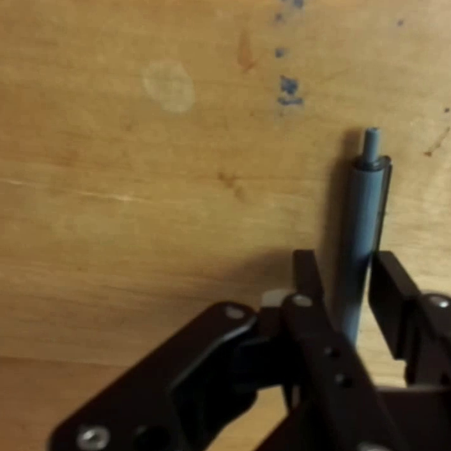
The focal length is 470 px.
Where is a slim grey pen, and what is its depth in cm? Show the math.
Location: (369, 179)
Edges: (341, 232), (379, 238)
Apparent span = √((379 − 341)² + (238 − 232)²) = 38 px
Actual span ≈ 1.3 cm
Depth = focal length × actual span / apparent span = 470 × 1.3 / 38 = 16.1 cm
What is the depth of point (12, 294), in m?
0.18
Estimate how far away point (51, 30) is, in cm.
13.1
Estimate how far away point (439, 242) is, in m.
0.17
